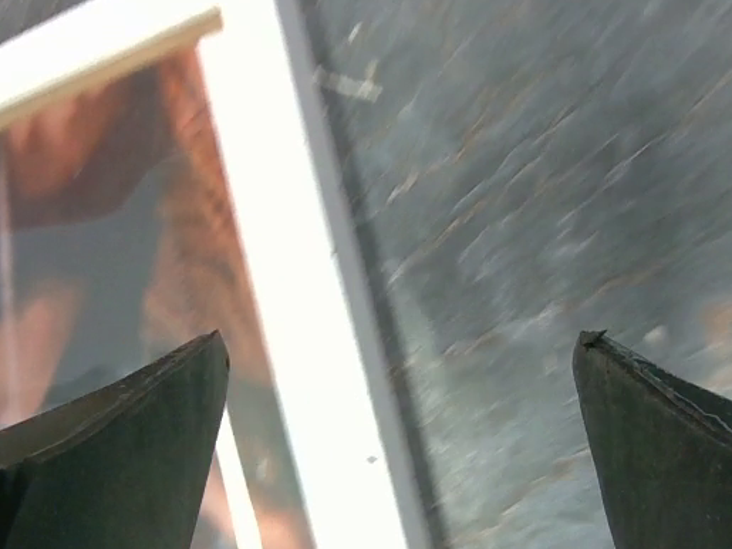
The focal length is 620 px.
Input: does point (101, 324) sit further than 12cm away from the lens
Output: yep
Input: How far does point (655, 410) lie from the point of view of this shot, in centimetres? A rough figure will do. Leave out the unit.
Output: 10
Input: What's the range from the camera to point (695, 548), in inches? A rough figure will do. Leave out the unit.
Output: 3
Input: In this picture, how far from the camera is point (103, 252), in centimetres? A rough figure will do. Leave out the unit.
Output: 26
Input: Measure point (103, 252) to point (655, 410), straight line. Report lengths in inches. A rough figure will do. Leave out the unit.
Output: 9
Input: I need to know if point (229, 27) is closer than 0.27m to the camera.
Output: yep
